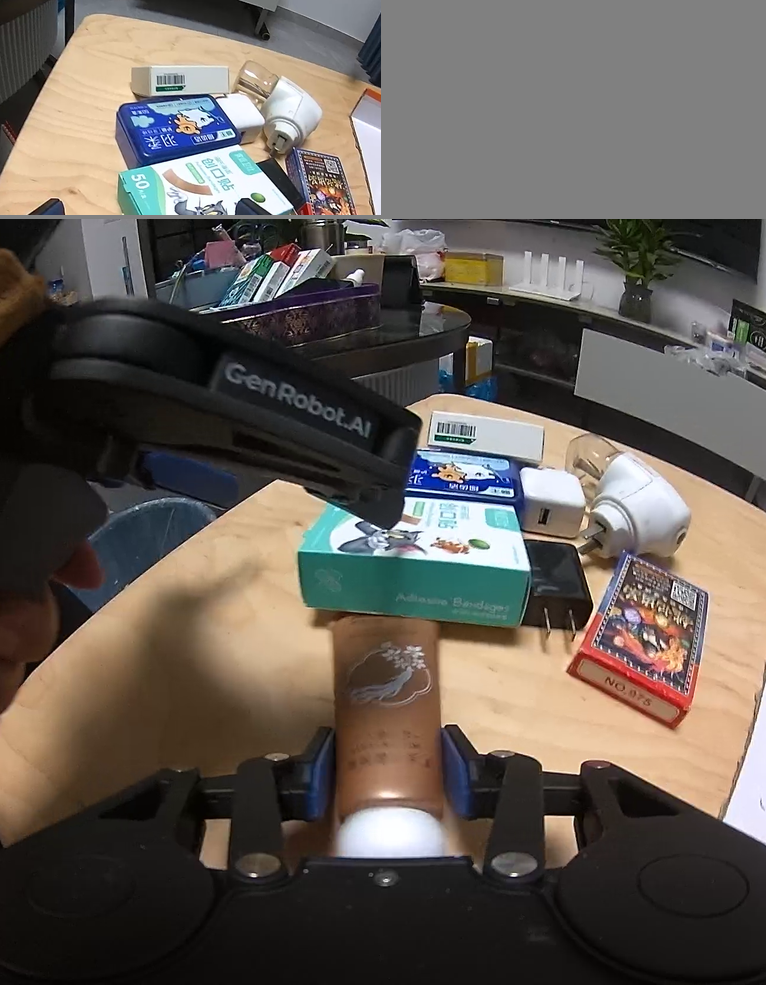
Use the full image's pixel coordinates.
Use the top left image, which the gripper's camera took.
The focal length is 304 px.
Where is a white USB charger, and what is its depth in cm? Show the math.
Pixel: (241, 116)
Opposite edges: (230, 93), (257, 137)
Size in pixels = sqrt((257 - 230)^2 + (137 - 93)^2) = 52 px
Actual size ≈ 4.7 cm
Distance from the camera = focal length * actual size / size in pixels = 304 * 4.7 / 52 = 27.5 cm
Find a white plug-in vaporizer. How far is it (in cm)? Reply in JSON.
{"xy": [290, 107], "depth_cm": 25.7}
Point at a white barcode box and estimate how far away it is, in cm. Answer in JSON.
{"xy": [180, 81], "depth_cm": 25.1}
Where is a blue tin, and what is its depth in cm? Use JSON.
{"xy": [176, 128], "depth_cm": 22.7}
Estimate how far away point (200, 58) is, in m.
0.367
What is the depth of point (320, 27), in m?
1.558
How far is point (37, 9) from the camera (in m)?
0.450
